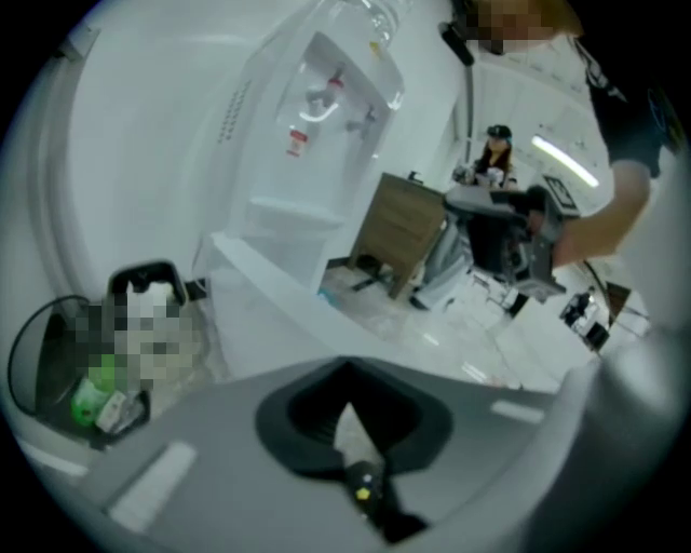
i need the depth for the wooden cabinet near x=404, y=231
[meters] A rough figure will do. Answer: 0.97 m
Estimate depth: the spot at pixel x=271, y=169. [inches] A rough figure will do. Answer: 8 in
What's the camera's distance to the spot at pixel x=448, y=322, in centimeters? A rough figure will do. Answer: 116 cm
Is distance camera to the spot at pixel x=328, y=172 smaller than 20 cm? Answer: no
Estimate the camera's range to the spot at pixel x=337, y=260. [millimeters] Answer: 1142 mm
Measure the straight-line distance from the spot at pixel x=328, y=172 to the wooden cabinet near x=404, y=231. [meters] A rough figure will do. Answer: 0.78 m
